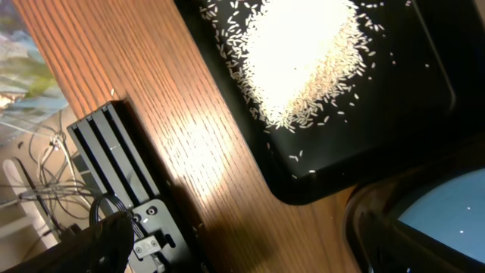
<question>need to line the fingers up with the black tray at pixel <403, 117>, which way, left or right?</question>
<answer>Right.</answer>
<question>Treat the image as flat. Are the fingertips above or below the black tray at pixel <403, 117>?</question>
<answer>Below.</answer>
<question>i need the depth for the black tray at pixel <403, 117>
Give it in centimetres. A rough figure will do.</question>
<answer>22 centimeters.</answer>
